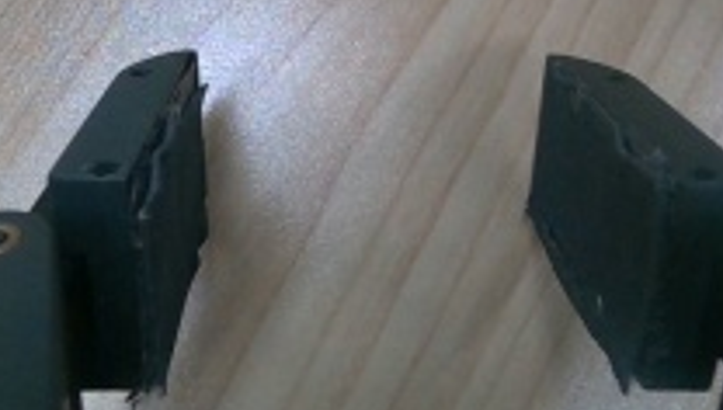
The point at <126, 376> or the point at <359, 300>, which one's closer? The point at <126, 376>.
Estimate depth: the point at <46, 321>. 6.2 centimeters.
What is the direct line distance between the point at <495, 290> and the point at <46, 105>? 7.4 centimeters.
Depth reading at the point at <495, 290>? 11.5 centimeters.
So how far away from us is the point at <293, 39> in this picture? 11.6 centimeters.
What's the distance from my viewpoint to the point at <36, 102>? 11.4 centimeters.
